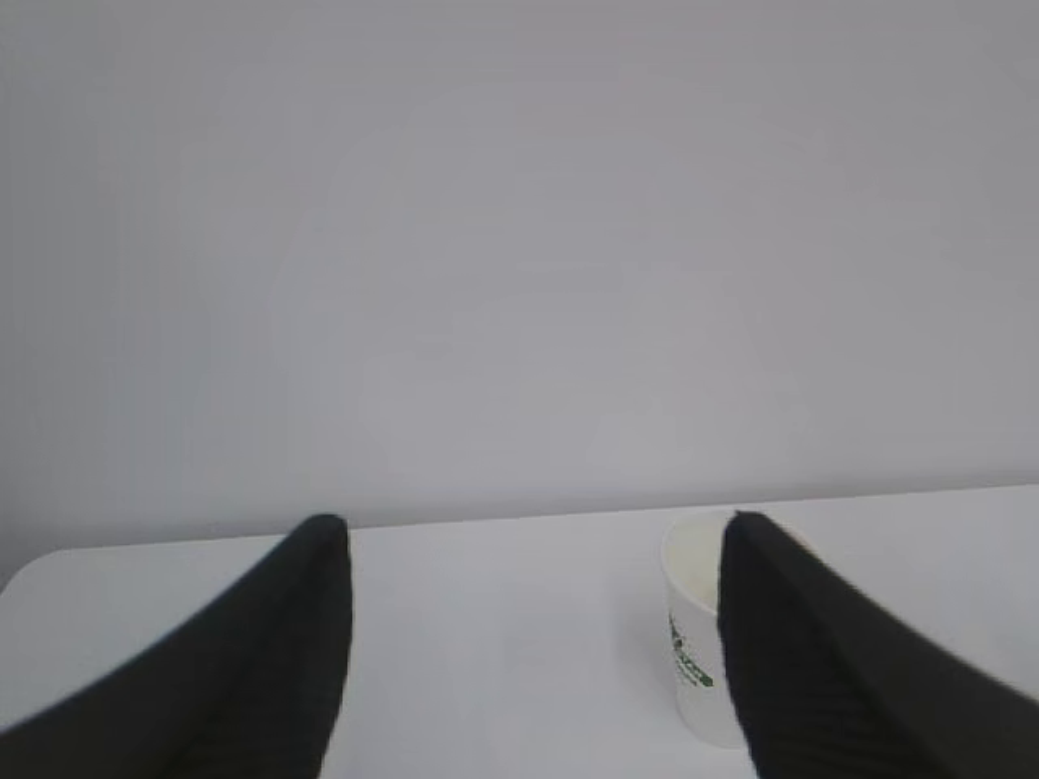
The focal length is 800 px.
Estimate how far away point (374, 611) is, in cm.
55.8
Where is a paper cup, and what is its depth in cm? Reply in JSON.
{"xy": [700, 649], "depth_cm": 41.8}
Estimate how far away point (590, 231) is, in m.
0.533
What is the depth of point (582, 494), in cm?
65.4
